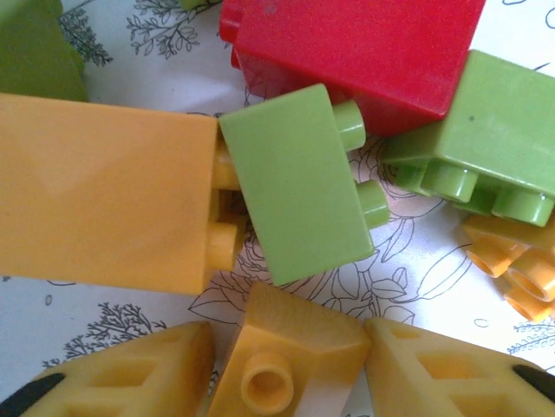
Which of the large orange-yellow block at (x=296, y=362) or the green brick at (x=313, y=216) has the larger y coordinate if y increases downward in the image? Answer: The large orange-yellow block
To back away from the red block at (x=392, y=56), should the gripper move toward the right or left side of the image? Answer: Left
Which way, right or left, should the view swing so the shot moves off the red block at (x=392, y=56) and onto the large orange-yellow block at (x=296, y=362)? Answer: Left
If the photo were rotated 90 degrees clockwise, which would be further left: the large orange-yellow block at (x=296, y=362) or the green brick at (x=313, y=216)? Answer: The large orange-yellow block
